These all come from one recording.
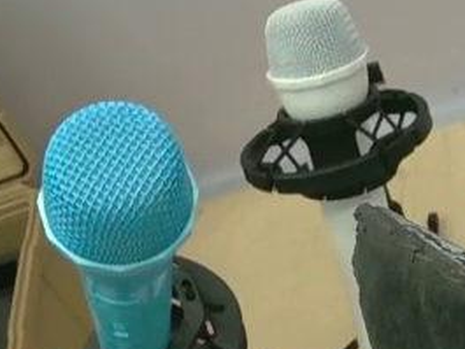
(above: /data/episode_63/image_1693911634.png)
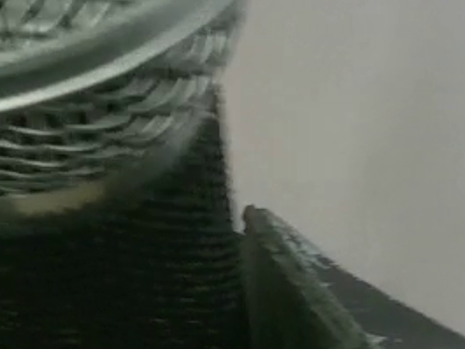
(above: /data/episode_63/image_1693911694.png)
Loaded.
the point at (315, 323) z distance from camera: 87 mm.
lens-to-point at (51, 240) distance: 83 mm.
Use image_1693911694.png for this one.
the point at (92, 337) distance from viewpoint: 93 mm.
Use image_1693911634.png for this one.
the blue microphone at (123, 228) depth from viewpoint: 218 mm.
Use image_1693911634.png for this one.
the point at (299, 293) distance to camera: 727 mm.
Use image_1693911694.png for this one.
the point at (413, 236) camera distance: 430 mm.
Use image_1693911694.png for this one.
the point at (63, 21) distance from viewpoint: 63 mm.
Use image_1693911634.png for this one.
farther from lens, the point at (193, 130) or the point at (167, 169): The point at (193, 130).
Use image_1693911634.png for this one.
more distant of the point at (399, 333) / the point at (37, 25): The point at (37, 25).
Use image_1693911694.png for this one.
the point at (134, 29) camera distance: 65 mm.
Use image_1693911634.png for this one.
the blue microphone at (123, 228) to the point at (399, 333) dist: 111 mm.
